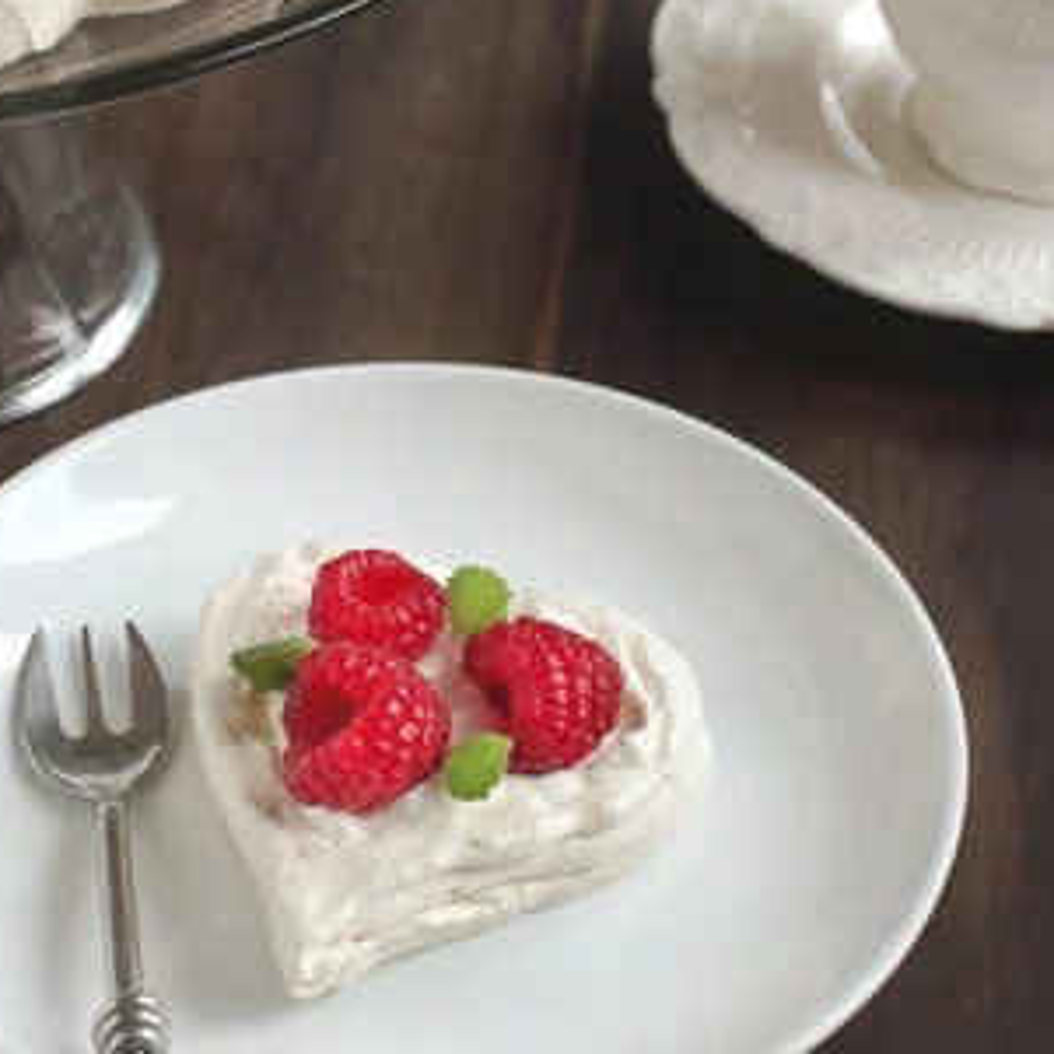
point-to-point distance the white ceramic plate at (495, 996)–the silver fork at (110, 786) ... 0.086 metres
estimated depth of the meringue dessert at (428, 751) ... 0.778 metres
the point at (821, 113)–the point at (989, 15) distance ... 0.070 metres
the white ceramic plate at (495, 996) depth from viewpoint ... 0.778 metres
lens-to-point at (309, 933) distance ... 0.766 metres
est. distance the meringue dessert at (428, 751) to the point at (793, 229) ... 0.218 metres
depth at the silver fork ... 0.811 metres
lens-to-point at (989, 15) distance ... 0.938 metres
